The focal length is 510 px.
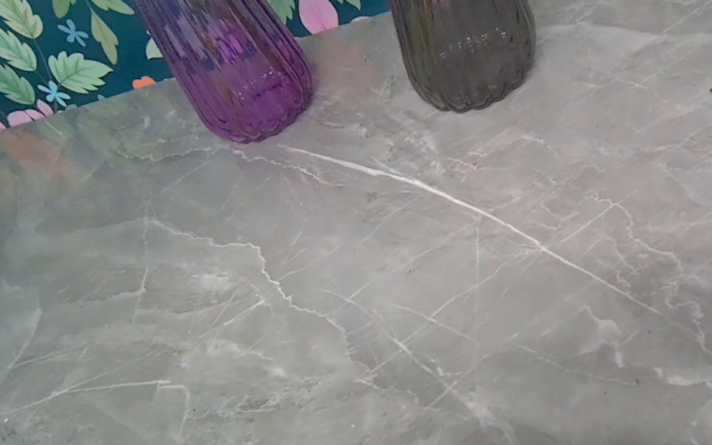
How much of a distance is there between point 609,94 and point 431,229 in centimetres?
15.3

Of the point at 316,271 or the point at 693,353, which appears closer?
the point at 693,353

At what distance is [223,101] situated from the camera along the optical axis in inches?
18.73

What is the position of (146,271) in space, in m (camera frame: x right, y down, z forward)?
(-0.155, 0.039, 0.439)

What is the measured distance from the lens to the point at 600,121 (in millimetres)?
323

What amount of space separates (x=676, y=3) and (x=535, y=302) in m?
0.270

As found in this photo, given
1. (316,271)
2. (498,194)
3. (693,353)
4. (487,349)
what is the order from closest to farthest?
1. (693,353)
2. (487,349)
3. (498,194)
4. (316,271)

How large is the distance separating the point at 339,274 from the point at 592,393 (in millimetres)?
179

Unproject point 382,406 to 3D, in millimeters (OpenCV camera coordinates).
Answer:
(15, 91, 261)

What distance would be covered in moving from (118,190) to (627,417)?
0.492 metres

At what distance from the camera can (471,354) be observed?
0.840ft

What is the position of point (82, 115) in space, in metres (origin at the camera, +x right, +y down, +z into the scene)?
(-0.311, -0.112, 0.718)

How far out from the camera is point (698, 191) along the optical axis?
254 mm

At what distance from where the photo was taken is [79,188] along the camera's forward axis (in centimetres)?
58.6

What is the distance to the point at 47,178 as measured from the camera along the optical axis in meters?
0.638

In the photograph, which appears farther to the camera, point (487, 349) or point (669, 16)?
point (669, 16)

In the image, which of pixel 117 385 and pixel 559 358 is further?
pixel 117 385

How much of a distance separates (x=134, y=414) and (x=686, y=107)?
1.285 ft

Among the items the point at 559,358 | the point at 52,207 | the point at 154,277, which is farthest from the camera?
the point at 52,207

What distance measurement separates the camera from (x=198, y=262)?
41.8 cm

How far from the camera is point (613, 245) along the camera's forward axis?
0.258m

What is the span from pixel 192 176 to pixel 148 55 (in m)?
0.273

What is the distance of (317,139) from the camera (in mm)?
457
